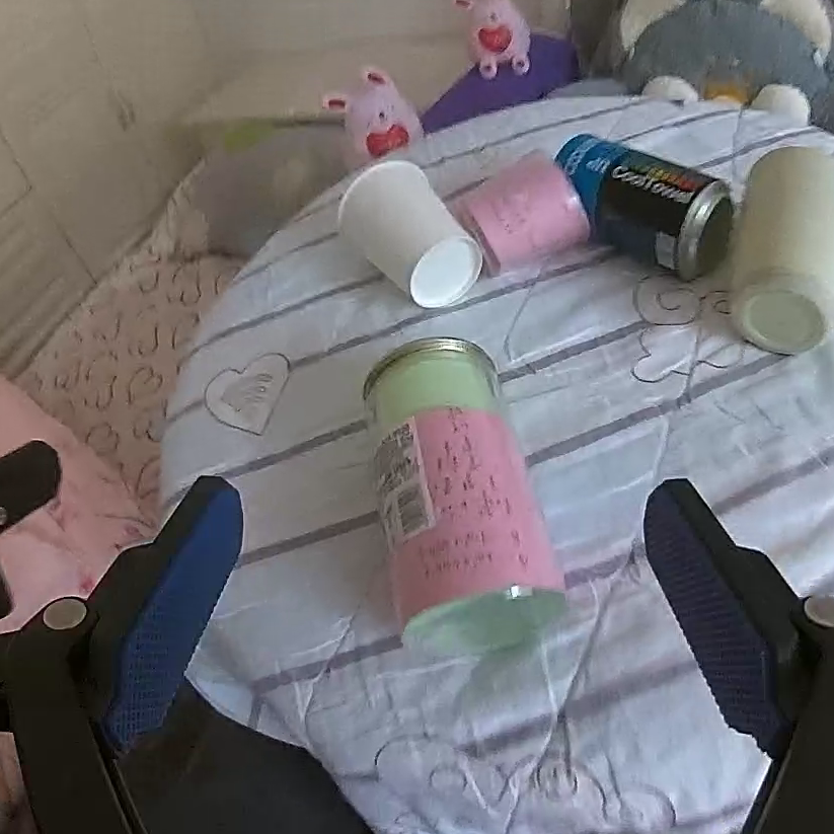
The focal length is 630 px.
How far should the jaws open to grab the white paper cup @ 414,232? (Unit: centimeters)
6.0 cm
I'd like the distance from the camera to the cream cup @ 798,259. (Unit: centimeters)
27.6 cm
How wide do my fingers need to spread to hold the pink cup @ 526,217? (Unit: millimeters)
68 mm
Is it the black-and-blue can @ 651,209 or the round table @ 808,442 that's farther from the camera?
the black-and-blue can
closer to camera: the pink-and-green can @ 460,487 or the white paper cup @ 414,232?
the pink-and-green can
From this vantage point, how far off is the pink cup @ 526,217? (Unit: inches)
15.0 in
